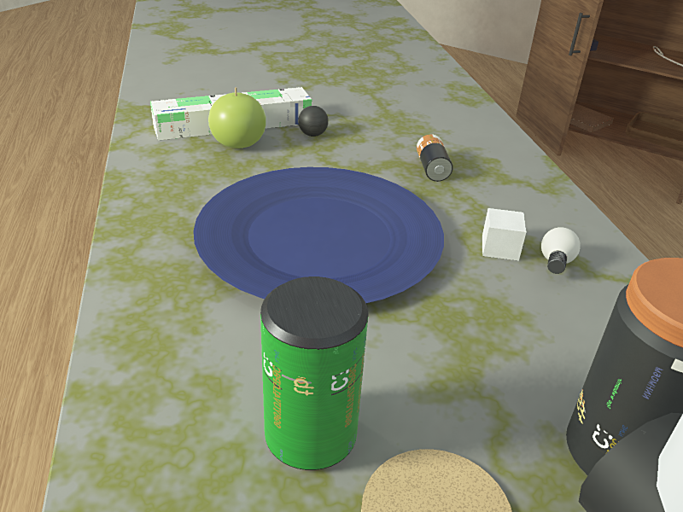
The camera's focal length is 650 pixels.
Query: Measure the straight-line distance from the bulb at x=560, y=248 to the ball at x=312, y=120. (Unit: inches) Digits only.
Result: 14.3
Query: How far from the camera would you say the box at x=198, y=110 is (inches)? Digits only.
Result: 32.5
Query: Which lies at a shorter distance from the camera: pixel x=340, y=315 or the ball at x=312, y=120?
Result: pixel x=340, y=315
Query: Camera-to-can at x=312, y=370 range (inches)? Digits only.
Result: 15.0
